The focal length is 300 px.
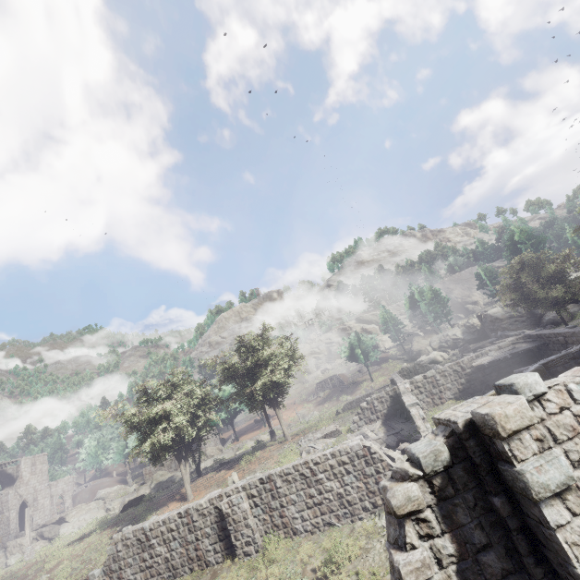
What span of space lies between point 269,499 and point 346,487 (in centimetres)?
394

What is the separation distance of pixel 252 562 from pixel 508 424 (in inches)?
570

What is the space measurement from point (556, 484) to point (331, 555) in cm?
998

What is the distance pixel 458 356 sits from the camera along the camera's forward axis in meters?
43.1

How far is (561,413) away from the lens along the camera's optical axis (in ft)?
20.2

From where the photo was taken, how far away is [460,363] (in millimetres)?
21606

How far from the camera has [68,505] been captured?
165 feet

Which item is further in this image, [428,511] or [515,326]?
[515,326]

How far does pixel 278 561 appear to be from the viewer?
42.4 ft

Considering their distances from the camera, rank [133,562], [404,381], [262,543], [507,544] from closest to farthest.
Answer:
1. [507,544]
2. [262,543]
3. [133,562]
4. [404,381]

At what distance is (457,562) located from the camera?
17.8ft

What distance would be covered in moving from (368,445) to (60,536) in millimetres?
45055

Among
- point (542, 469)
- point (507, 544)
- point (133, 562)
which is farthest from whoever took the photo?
point (133, 562)

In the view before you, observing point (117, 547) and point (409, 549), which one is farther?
point (117, 547)

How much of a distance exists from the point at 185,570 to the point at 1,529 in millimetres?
47226

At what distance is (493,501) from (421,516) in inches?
53.6

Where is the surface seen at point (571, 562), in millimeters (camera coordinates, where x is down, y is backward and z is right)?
(4204, -4470, 4315)

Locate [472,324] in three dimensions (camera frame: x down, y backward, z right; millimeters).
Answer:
(5550, -45420, 28212)

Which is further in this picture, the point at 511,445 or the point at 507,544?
the point at 507,544

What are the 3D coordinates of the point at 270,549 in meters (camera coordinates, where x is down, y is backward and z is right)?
(11.80, -13.31, -0.89)

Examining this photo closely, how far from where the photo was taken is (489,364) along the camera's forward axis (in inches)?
832

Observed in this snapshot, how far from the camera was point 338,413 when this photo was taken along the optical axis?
30432mm

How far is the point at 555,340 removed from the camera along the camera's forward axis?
17678mm
